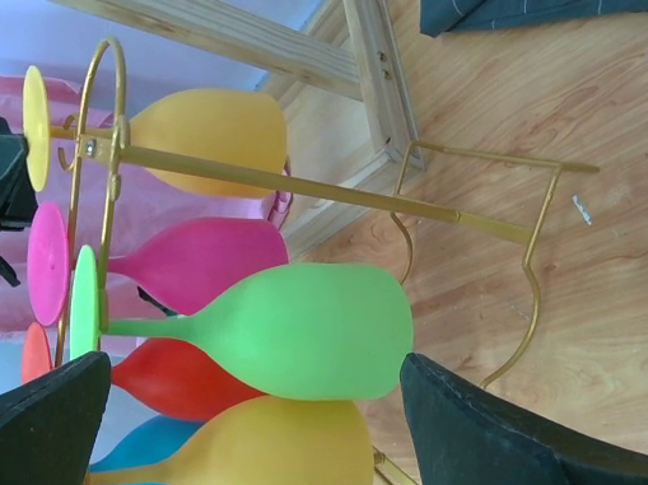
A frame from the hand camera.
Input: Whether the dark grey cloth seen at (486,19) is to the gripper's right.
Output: yes
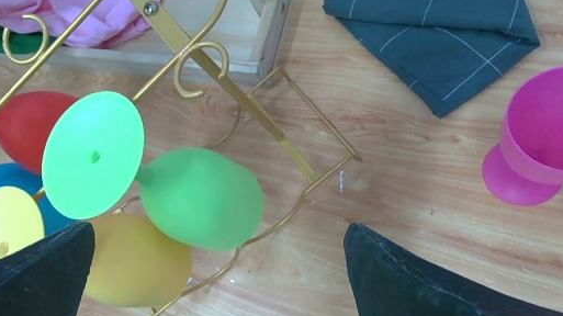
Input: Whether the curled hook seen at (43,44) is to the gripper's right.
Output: no
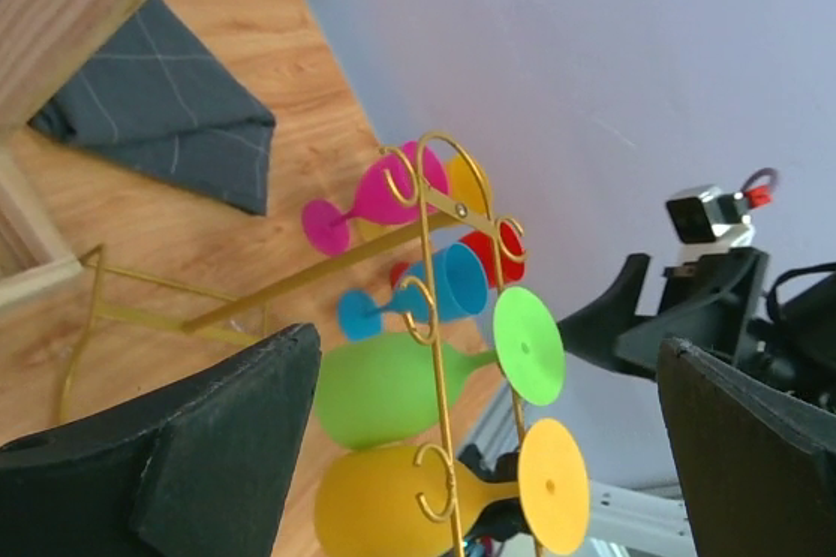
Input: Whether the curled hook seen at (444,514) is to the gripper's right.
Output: no
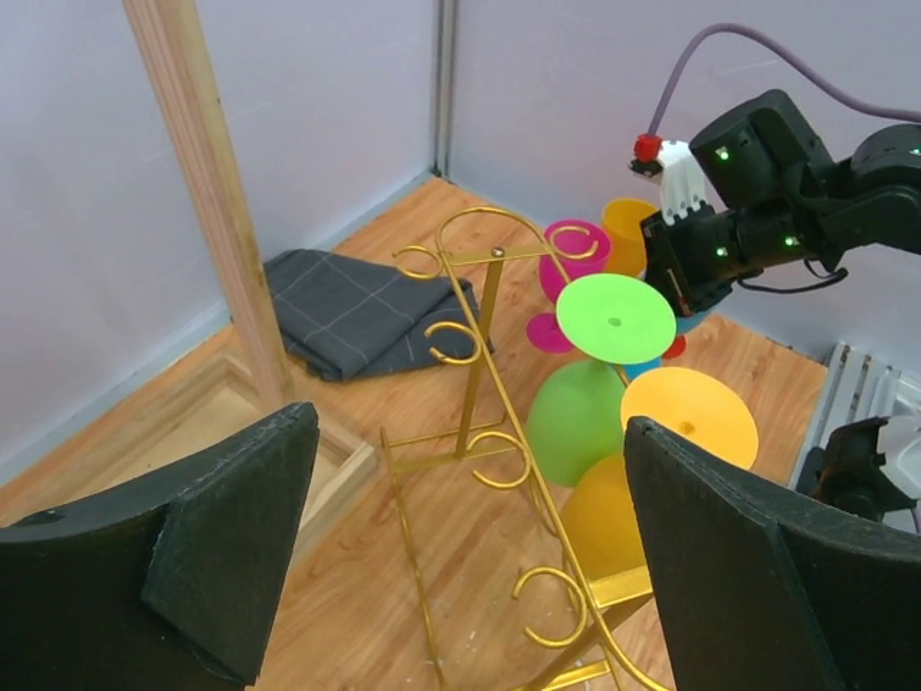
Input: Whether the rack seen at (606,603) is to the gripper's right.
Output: yes
